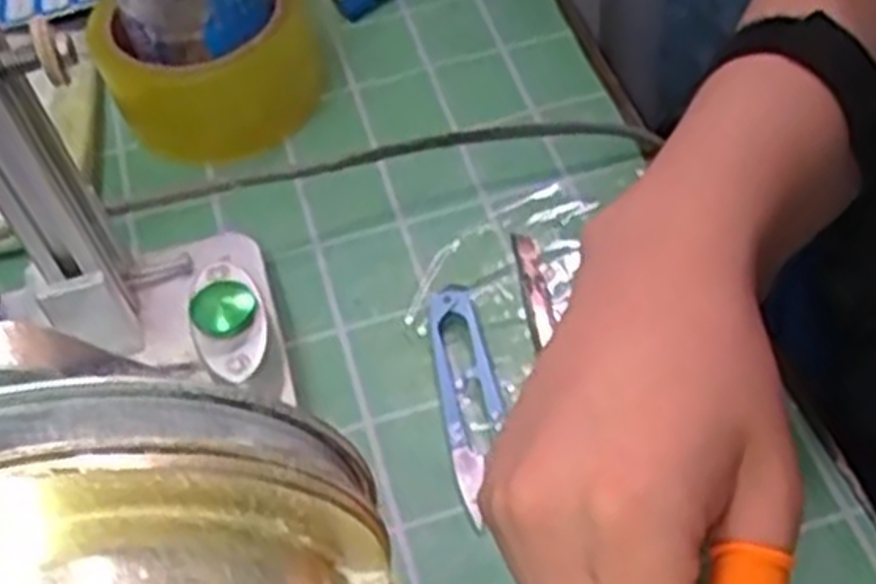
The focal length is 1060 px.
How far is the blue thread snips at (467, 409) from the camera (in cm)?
41.8
